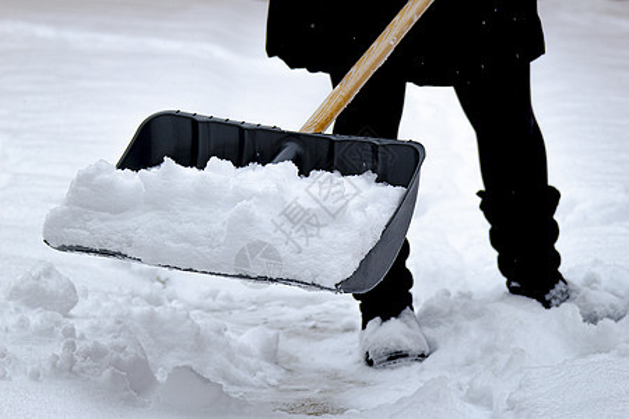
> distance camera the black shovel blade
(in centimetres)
205
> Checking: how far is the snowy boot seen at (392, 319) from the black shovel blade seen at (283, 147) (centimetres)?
35
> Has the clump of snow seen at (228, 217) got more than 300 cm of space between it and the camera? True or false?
false
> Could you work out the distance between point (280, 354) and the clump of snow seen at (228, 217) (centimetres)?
52
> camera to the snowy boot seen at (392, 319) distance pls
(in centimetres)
221
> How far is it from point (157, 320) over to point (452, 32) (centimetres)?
63
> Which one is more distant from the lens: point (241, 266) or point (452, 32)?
point (452, 32)
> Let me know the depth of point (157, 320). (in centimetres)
212
